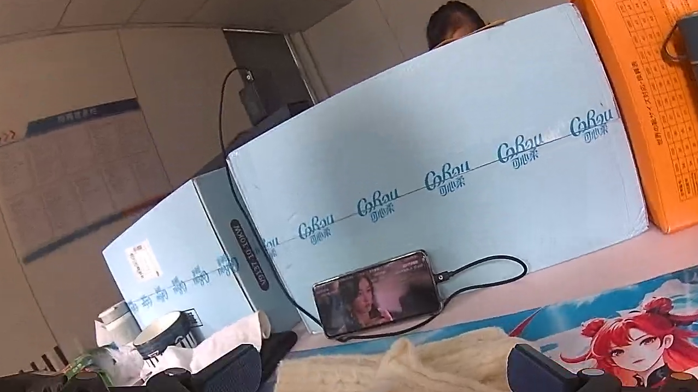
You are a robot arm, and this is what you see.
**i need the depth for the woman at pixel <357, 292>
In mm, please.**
479 millimeters

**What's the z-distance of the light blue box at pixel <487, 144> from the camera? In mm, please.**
396 millimeters

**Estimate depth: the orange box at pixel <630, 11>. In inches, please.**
11.6 inches

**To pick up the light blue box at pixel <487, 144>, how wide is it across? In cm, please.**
22.4 centimeters

